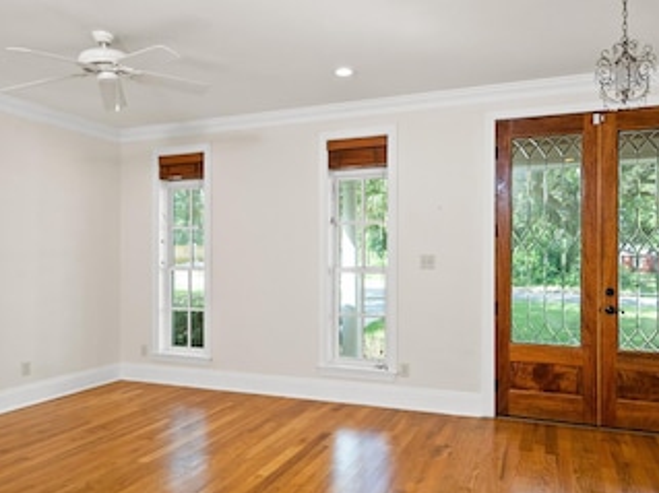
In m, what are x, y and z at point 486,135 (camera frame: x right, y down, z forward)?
(1.34, -0.95, 4.57)

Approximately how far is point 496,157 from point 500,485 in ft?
8.48

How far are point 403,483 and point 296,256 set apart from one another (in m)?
2.52

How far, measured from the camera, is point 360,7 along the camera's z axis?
9.99 ft

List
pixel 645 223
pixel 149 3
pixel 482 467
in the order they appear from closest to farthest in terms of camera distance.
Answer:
1. pixel 149 3
2. pixel 482 467
3. pixel 645 223

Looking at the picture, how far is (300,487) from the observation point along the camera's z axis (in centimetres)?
320

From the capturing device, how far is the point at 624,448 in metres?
3.83

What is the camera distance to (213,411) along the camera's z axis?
4.75m

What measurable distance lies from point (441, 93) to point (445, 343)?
85.6 inches

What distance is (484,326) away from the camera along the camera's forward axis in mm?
4567

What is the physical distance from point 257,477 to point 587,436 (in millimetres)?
2508

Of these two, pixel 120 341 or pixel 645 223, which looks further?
pixel 120 341

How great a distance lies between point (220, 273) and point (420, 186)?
2254 mm

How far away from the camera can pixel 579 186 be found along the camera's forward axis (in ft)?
14.2

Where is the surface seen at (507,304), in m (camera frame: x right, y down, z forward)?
(1.49, 0.48, 4.52)

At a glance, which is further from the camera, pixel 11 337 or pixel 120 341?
pixel 120 341

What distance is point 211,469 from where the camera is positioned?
11.4 feet

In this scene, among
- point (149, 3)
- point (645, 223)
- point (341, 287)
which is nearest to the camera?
point (149, 3)

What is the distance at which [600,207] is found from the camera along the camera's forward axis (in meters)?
4.24

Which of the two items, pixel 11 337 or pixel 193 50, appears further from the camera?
pixel 11 337

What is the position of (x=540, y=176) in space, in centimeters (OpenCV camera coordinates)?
(174, -58, 444)

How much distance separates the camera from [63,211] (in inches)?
211

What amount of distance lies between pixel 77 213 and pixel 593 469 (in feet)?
16.6
